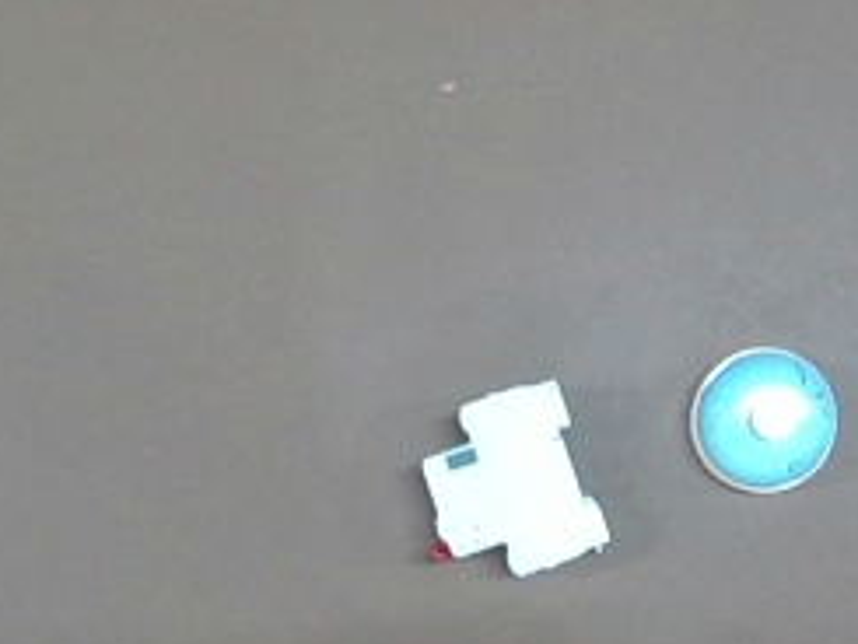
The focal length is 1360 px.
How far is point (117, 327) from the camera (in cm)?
61.2
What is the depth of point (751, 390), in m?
0.581
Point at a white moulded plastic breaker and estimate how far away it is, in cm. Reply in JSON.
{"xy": [509, 488], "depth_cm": 57.8}
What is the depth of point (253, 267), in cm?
61.2
